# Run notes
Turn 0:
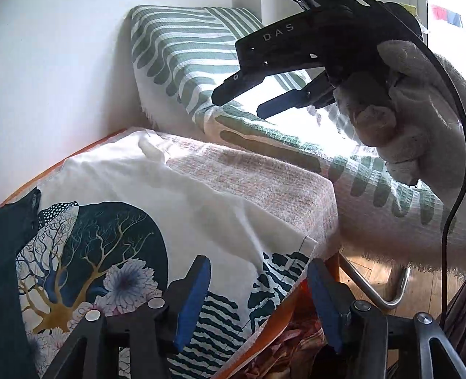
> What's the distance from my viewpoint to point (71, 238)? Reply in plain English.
From where the picture was taken, point (71, 238) is about 233 mm away.
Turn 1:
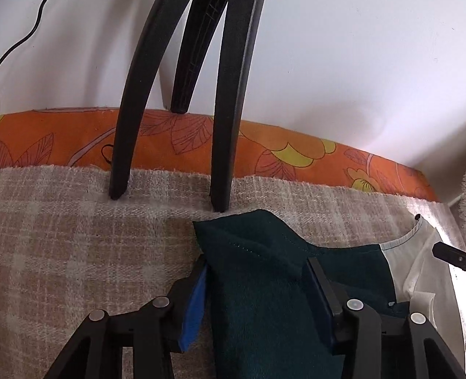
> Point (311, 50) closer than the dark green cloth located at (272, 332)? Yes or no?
No.
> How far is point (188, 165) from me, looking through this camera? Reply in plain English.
In camera coordinates, point (188, 165) has a depth of 173 mm.
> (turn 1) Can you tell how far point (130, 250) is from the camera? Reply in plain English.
The distance between the lens and point (130, 250) is 119 mm.
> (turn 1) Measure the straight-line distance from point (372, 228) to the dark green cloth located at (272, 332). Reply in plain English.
The distance from point (372, 228) to the dark green cloth located at (272, 332) is 154 mm.
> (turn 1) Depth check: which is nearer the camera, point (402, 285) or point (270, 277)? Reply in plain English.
Between point (402, 285) and point (270, 277), the lens is nearest to point (270, 277).
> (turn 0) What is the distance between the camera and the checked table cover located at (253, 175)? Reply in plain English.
The checked table cover located at (253, 175) lies at roughly 320 mm from the camera.
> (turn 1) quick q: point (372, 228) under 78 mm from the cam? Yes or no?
No.
